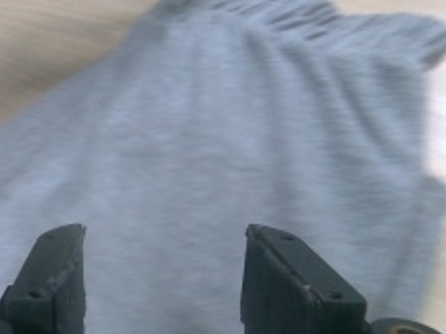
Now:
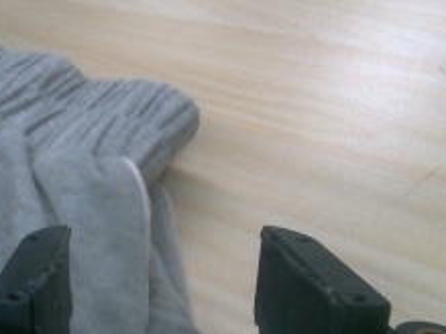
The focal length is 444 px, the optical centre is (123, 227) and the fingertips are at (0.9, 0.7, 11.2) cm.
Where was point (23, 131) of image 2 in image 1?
[303, 39]
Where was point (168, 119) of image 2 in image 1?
[432, 40]
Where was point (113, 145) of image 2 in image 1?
[391, 50]
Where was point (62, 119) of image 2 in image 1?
[329, 37]
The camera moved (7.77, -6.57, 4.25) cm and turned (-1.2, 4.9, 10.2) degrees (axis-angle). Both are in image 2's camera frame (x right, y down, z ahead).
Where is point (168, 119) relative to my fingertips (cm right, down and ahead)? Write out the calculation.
In image 1: (432, 40)
Lens distortion: small
Corrected for the turn = (432, 40) rotated by (1.2, -4.9, -10.2) degrees = (345, -8)
Parallax in x = 345 − 168 = 177 px
Pixels from centre = 345 − 123 = 222 px
Depth = (focal length × move right − pixels from centre × move ahead) / parallax = (444 × 7.77 − 222 × 4.25) / 177 = (3449.88 − 943.5) / 177 = 2506.38 / 177 = 14.2 cm
Right of the camera = (x − centre x) × depth / focal length = (168 − 123) × 14.2 / 444 = 1.4 cm
Down from the camera = (y − centre y) × depth / focal length = (119 − 227) × 14.2 / 444 = -3.5 cm
Offset = (right, down, depth) − fingertips = (1.4, -3.5, 14.2) − (0.9, 0.7, 11.2) = (0.5, -4.2, 3.0) cm
Between the fingers? no
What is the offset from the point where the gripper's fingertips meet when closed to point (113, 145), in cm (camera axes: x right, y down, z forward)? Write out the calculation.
In image 1: (391, 50)
Lens distortion: small
Corrected for the turn = (391, 50) rotated by (1.2, -4.9, -10.2) degrees = (310, 7)
Parallax in x = 310 − 113 = 197 px
Pixels from centre = 310 − 123 = 187 px
Depth = (focal length × move right − pixels from centre × move ahead) / parallax = (444 × 7.77 − 187 × 4.25) / 197 = (3449.88 − 794.75) / 197 = 2655.13 / 197 = 13.5 cm
Right of the camera = (x − centre x) × depth / focal length = (113 − 123) × 13.5 / 444 = -0.3 cm
Down from the camera = (y − centre y) × depth / focal length = (145 − 227) × 13.5 / 444 = -2.5 cm
Offset = (right, down, depth) − fingertips = (-0.3, -2.5, 13.5) − (0.9, 0.7, 11.2) = (-1.2, -3.2, 2.3) cm
Between the fingers? no
